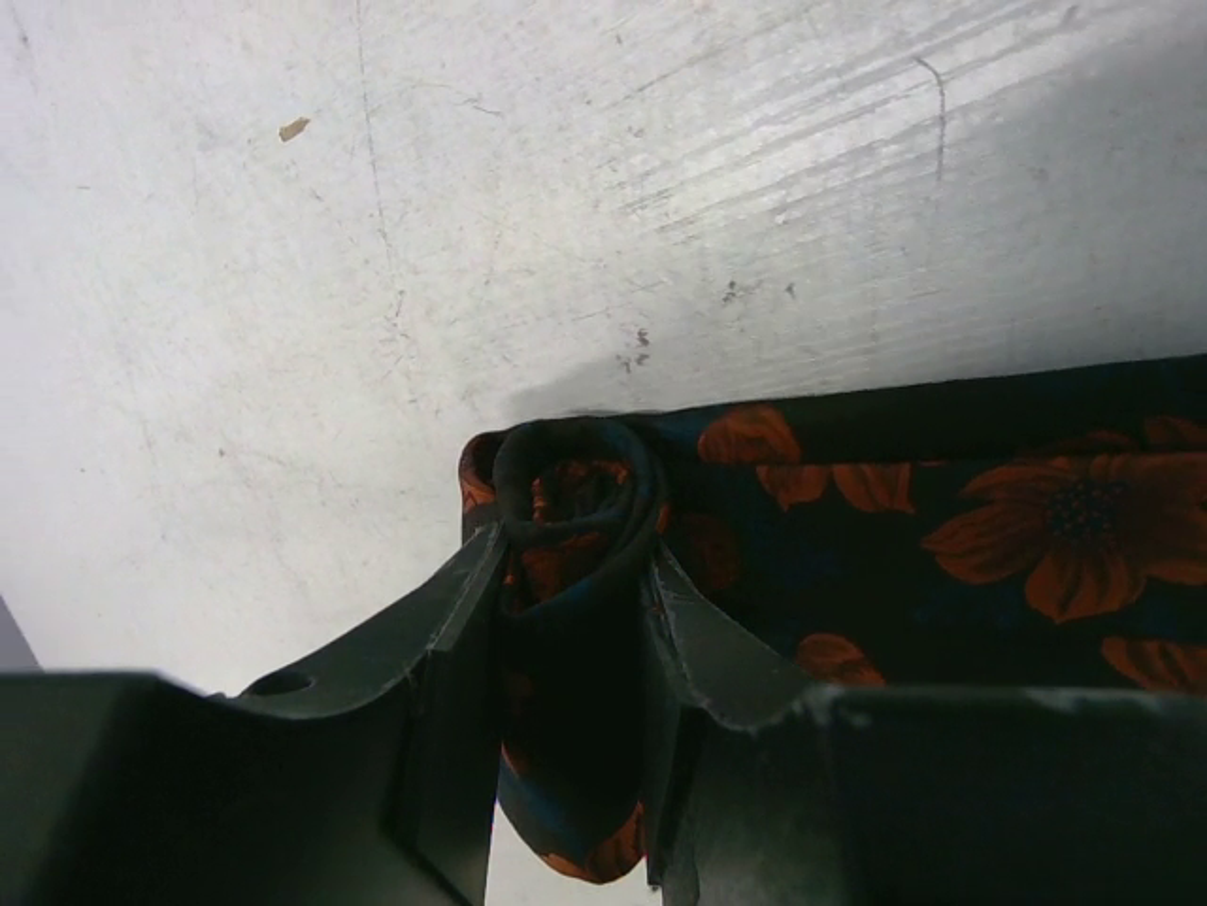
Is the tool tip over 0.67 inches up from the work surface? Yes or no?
Yes.
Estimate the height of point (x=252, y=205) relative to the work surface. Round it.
0 inches.
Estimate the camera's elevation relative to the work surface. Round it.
6 inches.
